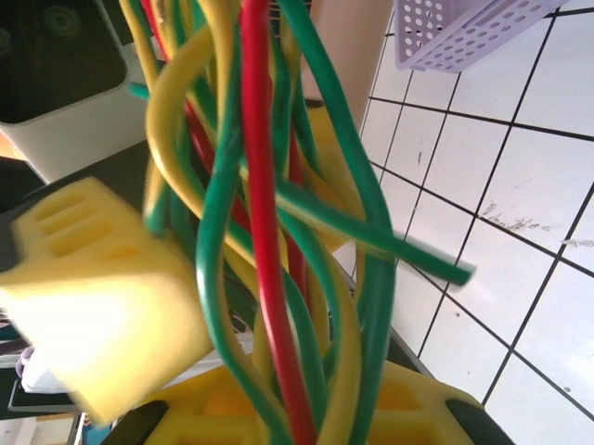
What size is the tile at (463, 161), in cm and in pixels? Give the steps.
Actual span ≈ 9.4 cm
Endpoints: (450, 199), (478, 120)
Span in pixels = sqrt((478 - 450)^2 + (199 - 120)^2) = 84 px
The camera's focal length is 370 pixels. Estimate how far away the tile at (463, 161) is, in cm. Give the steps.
Distance = focal length * actual span / span in pixels = 370 * 9.4 / 84 = 41.4 cm
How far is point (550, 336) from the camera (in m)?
0.317
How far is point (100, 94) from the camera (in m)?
0.117
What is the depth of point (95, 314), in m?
0.060
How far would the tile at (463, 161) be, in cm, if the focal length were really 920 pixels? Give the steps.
Distance = focal length * actual span / span in pixels = 920 * 9.4 / 84 = 103.0 cm
